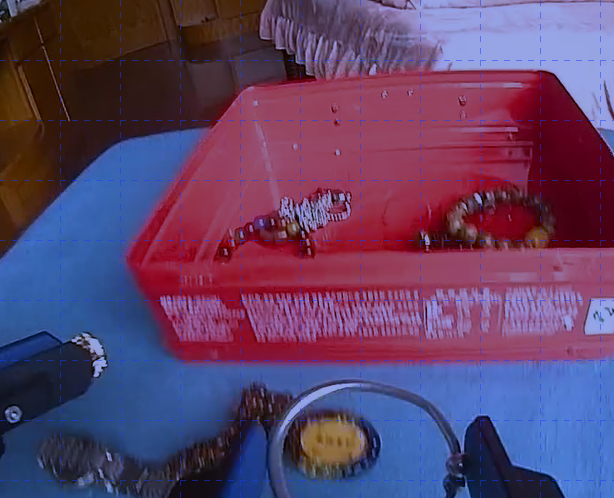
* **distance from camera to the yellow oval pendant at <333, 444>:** 205mm
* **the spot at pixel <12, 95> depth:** 1687mm
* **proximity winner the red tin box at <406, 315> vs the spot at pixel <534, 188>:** The red tin box at <406, 315>
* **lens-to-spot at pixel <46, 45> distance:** 2029mm
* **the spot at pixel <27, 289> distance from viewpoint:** 368mm
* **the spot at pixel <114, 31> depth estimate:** 3465mm
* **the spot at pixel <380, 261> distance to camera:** 205mm
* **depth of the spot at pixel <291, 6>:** 1848mm
